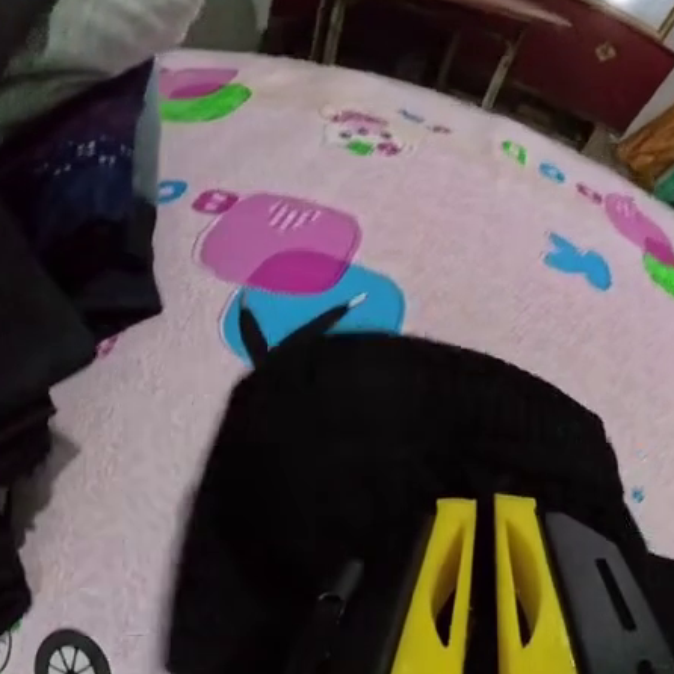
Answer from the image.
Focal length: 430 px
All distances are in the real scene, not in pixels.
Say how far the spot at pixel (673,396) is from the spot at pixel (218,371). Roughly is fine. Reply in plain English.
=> In the real scene, the spot at pixel (673,396) and the spot at pixel (218,371) are separated by 35 cm, point to point.
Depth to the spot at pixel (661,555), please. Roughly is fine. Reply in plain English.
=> The range from the camera to the spot at pixel (661,555) is 20 cm.
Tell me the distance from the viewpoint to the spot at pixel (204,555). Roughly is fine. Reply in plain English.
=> Along the camera's viewing axis, the spot at pixel (204,555) is 19 cm out.
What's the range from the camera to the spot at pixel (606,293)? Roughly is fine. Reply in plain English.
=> Measured from the camera, the spot at pixel (606,293) is 35 cm away.
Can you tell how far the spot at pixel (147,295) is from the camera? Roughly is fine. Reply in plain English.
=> In camera coordinates, the spot at pixel (147,295) has a depth of 28 cm.
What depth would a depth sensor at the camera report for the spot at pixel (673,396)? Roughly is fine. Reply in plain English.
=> The distance between the lens and the spot at pixel (673,396) is 29 cm.
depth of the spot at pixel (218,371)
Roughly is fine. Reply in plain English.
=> From where the picture was taken, the spot at pixel (218,371) is about 26 cm away.
